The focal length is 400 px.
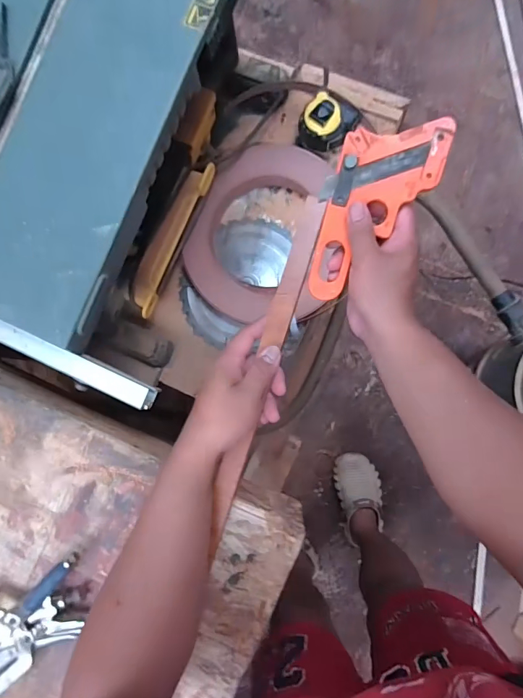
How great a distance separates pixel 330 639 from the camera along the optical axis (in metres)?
0.652

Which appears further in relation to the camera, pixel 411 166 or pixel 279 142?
pixel 279 142

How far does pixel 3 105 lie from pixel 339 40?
1.259m

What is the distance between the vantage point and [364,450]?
4.060ft

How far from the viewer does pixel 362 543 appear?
1057 millimetres

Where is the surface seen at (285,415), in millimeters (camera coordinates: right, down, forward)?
(70, 209, 1209)

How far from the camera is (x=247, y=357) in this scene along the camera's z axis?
40.2cm

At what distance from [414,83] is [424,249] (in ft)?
1.670

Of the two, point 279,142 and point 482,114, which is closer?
point 279,142

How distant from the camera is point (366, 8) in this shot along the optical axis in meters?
1.388

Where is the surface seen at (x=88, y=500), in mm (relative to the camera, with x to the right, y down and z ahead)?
(-187, 164, 411)

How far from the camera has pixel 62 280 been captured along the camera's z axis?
16.81 inches

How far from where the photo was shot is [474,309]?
1235mm

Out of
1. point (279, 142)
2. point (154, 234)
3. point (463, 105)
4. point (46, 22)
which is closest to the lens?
point (46, 22)

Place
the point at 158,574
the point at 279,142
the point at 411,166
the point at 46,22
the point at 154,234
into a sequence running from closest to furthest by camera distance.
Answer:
the point at 158,574, the point at 411,166, the point at 46,22, the point at 154,234, the point at 279,142

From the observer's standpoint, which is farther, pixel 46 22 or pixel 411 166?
pixel 46 22

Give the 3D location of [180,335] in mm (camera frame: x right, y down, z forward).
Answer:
(-149, -20, 739)

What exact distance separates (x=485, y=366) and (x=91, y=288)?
37.94 inches

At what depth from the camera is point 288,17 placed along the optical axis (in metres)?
1.402

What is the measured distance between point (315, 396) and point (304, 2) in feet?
4.045

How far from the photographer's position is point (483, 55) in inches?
53.23

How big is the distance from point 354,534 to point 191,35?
1.115 meters

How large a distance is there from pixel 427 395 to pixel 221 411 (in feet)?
0.598
